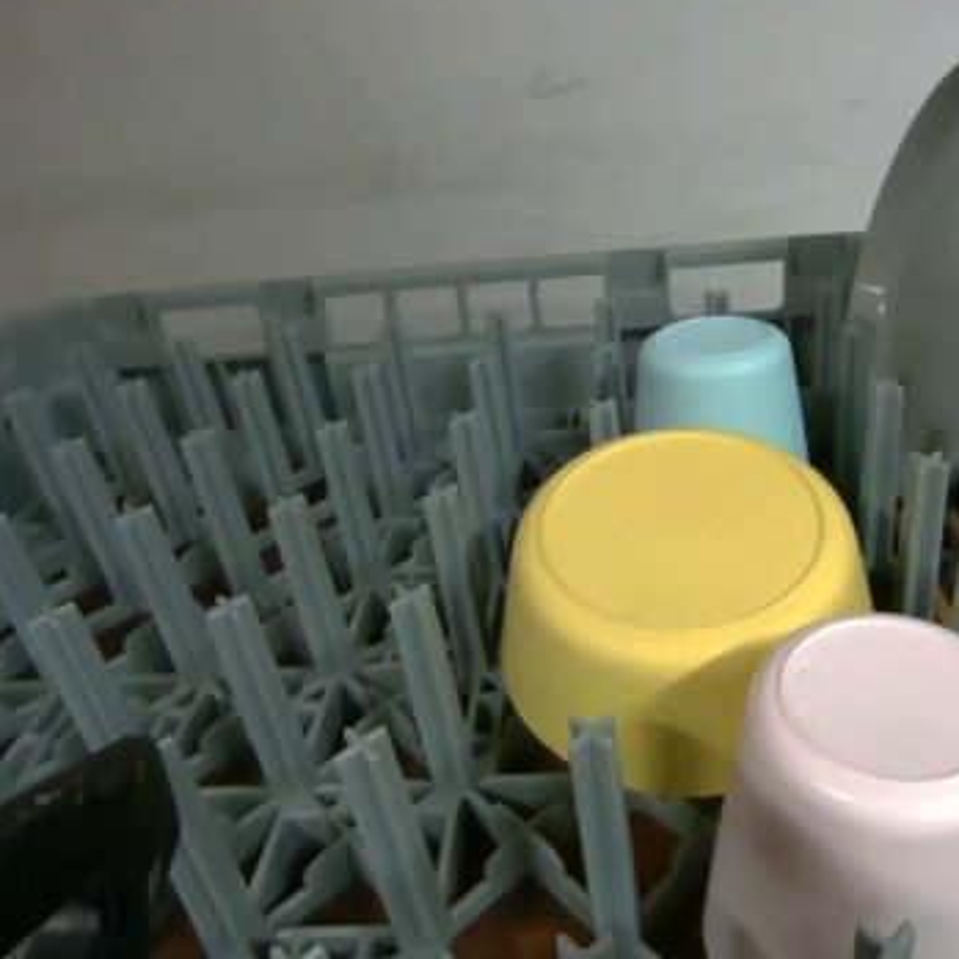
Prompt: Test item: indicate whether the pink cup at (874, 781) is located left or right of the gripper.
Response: Right for the pink cup at (874, 781).

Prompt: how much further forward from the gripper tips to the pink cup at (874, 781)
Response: It's 0.054 metres.

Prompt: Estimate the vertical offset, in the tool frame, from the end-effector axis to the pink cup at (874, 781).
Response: Shift 0.055 metres down.

